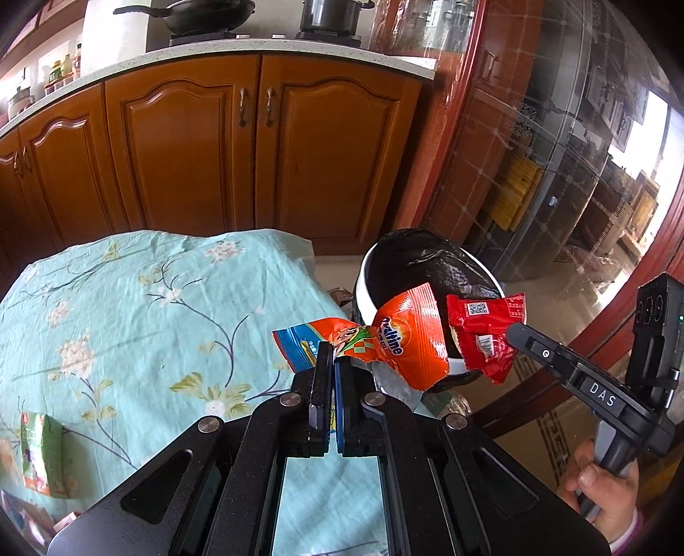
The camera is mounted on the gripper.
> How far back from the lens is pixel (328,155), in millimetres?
Approximately 712 mm.
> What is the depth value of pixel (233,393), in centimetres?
Approximately 20.7 cm.
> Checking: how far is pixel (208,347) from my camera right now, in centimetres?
Approximately 23.4 cm.
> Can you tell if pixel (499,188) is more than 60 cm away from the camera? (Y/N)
Y.
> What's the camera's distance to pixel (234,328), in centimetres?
Approximately 25.5 cm.
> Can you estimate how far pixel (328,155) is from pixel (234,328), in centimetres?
Approximately 62.5 cm.
